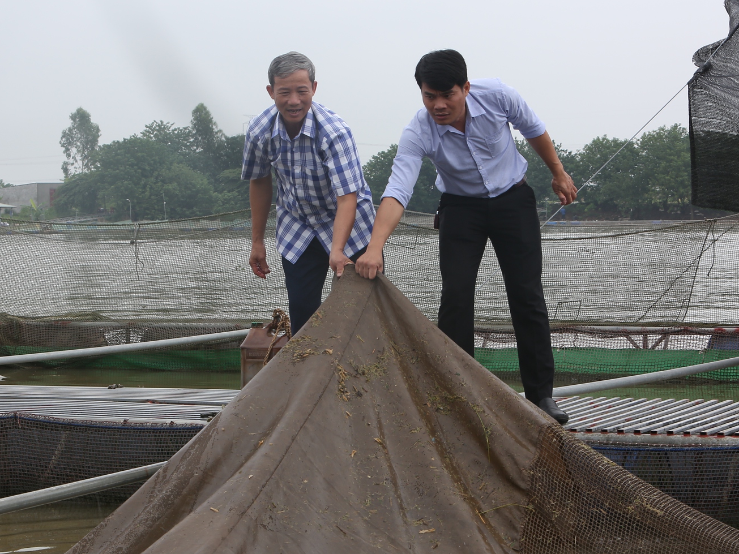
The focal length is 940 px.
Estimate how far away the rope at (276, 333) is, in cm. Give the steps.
Opposite edges: (280, 308), (266, 363)
Actual span ≈ 31.5 cm
Span in the image = √((280 - 266)² + (363 - 308)²) = 57 px
Distance = focal length × actual span / span in the image = 940 × 31.5 / 57 = 519.5 cm
